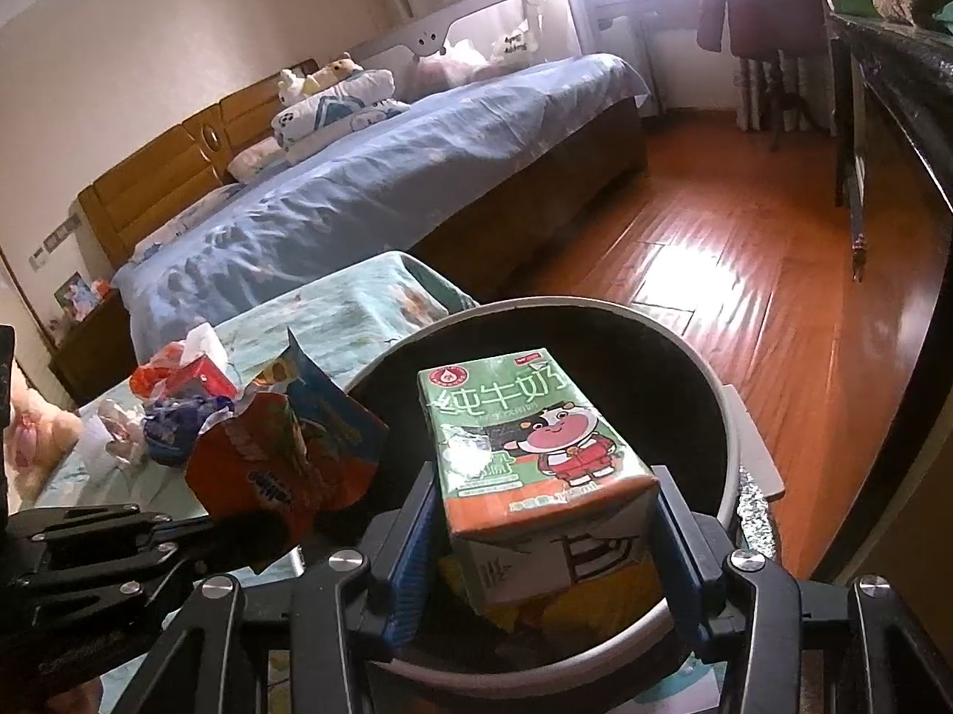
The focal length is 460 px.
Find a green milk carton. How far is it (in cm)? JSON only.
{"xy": [546, 497], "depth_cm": 9.6}
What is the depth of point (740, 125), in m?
1.957
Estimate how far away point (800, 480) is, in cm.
63.2
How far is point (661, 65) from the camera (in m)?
2.098
